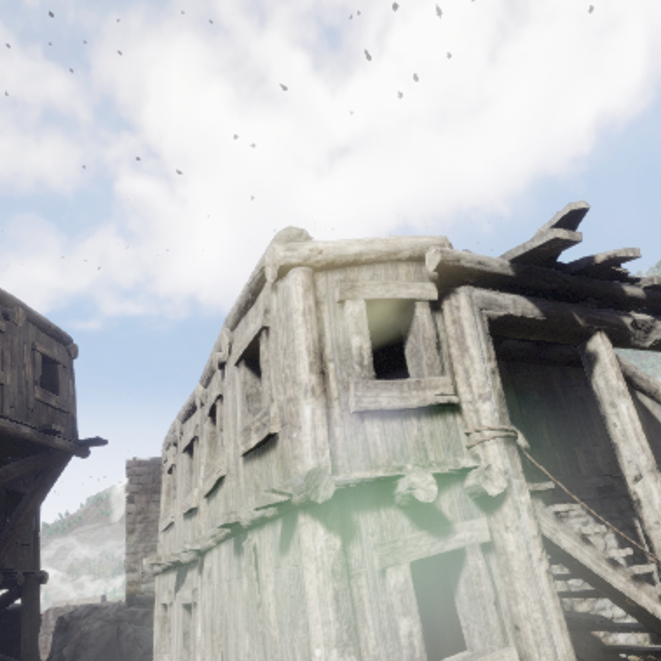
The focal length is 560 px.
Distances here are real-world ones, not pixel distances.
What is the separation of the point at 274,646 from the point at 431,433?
265cm

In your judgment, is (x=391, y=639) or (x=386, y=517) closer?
(x=391, y=639)

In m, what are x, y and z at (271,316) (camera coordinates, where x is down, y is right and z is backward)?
(-0.14, -0.65, -6.40)

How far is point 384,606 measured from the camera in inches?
192

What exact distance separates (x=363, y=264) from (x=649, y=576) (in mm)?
7313

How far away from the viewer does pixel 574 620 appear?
7.16 meters

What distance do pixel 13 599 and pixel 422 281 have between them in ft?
48.9

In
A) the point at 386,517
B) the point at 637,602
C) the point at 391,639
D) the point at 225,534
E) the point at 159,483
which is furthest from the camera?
the point at 159,483

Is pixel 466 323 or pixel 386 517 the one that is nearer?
pixel 386 517

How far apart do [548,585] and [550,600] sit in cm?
15

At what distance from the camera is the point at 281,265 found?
6.12 metres

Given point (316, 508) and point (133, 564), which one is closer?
point (316, 508)

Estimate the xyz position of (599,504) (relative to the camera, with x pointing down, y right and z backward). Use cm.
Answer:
(298, 459, -906)

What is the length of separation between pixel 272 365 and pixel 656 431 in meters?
8.46

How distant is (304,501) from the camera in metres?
4.81

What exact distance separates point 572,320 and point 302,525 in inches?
182

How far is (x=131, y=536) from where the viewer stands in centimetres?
2404

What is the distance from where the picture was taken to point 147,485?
25.1 metres

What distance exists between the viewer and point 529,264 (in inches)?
284

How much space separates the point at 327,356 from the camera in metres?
5.91

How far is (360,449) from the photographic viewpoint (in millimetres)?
5525

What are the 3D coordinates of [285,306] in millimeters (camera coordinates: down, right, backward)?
(-244, -464, -6022)

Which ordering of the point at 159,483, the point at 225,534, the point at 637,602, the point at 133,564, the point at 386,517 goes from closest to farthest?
the point at 386,517 → the point at 637,602 → the point at 225,534 → the point at 133,564 → the point at 159,483
